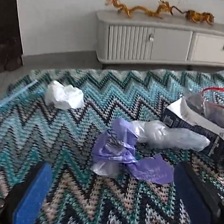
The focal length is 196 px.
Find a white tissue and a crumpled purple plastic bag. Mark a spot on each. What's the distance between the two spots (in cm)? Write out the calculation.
White tissue: at (65, 96), depth ≈ 29.6 cm
Crumpled purple plastic bag: at (116, 151), depth ≈ 20.9 cm
Gap across the image ≈ 10.2 cm
Depth gap = 29.6 − 20.9 = 8.7 cm
Distance = √(gap across the image² + depth gap²) = √(10.2² + 8.7²) = 13.4 cm
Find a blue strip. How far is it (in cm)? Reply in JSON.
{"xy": [2, 103], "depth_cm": 29.8}
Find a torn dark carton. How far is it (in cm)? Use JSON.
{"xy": [218, 142], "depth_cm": 23.4}
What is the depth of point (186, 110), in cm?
27.7
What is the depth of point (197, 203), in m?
0.08
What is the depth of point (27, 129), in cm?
26.6
